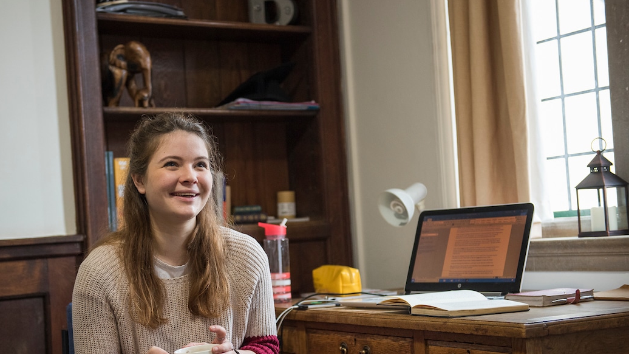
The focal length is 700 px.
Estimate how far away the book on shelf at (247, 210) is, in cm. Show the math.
Opposite edges: (232, 210), (261, 208)
Actual span ≈ 12.1 cm
Span in the image = √((261 - 232)² + (210 - 208)²) = 29 px
Depth = focal length · actual span / span in the image = 700 · 12.1 / 29 = 292.1 cm
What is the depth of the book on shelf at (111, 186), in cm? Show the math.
Opposite edges: (108, 151), (113, 231)
Actual span ≈ 30.0 cm
Span in the image = √((113 - 108)² + (231 - 151)²) = 80 px
Depth = focal length · actual span / span in the image = 700 · 30.0 / 80 = 262.5 cm
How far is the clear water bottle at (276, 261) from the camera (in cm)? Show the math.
Opposite edges: (270, 223), (286, 300)
Actual span ≈ 27.6 cm
Span in the image = √((286 - 270)² + (300 - 223)²) = 79 px
Depth = focal length · actual span / span in the image = 700 · 27.6 / 79 = 244.6 cm
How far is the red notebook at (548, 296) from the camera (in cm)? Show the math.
Opposite edges: (506, 299), (593, 290)
Actual span ≈ 21.5 cm
Span in the image = √((593 - 506)² + (299 - 290)²) = 87 px
Depth = focal length · actual span / span in the image = 700 · 21.5 / 87 = 173.0 cm
